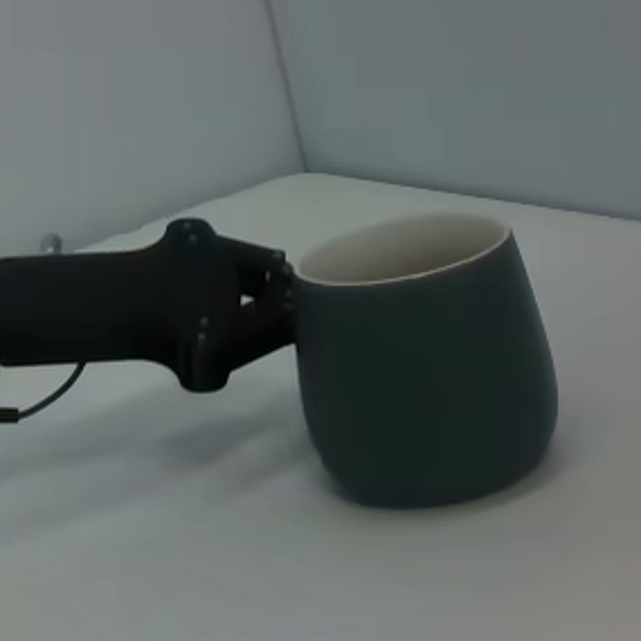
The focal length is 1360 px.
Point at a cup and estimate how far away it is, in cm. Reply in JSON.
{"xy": [426, 376], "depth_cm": 47.6}
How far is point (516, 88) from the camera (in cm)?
76.9
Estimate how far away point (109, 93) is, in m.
0.942
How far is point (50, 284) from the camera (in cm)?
53.0
